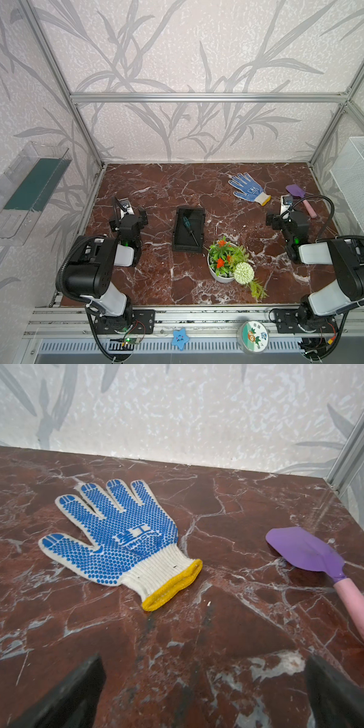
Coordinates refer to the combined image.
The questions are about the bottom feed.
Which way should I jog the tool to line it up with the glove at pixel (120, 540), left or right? left
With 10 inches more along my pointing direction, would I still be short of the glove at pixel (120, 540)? No
